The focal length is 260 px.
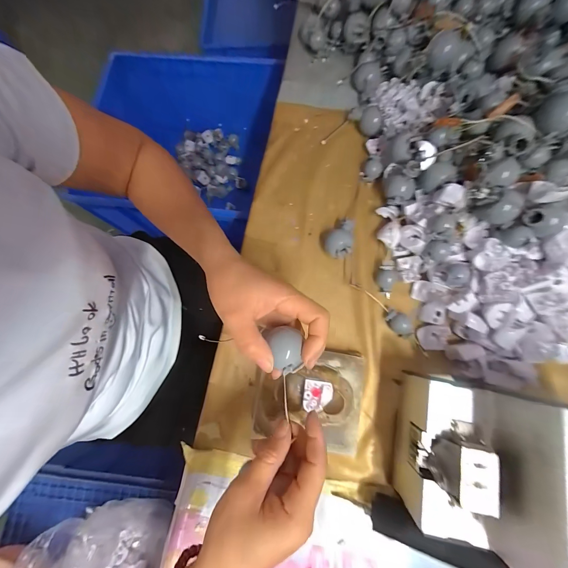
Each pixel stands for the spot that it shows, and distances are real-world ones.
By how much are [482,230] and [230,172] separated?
678mm

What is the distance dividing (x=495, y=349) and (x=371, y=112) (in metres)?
0.346

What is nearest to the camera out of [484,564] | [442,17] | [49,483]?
[484,564]

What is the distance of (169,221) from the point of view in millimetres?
284

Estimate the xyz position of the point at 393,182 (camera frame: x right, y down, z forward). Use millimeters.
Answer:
(143, -132, 340)

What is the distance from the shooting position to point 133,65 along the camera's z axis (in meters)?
0.767

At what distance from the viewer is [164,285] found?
0.384 metres

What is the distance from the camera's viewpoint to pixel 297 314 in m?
0.208

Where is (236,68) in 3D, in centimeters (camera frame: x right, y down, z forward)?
(-11.6, -53.8, 65.9)

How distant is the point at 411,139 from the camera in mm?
319

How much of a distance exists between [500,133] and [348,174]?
172 millimetres

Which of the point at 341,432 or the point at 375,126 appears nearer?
the point at 341,432

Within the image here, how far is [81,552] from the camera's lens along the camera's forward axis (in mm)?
551

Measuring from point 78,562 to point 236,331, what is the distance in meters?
0.730

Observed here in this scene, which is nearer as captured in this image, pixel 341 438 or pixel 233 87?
pixel 341 438

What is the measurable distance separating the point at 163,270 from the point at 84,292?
193mm

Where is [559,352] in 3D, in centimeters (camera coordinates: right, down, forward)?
(32.7, 8.1, 30.7)

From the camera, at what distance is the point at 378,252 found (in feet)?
1.164

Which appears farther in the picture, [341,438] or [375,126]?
[375,126]

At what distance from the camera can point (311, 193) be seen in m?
0.371

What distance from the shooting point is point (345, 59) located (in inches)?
16.52

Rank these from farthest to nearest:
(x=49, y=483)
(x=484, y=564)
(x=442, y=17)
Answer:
(x=49, y=483)
(x=442, y=17)
(x=484, y=564)

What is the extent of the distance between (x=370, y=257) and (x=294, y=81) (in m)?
0.320
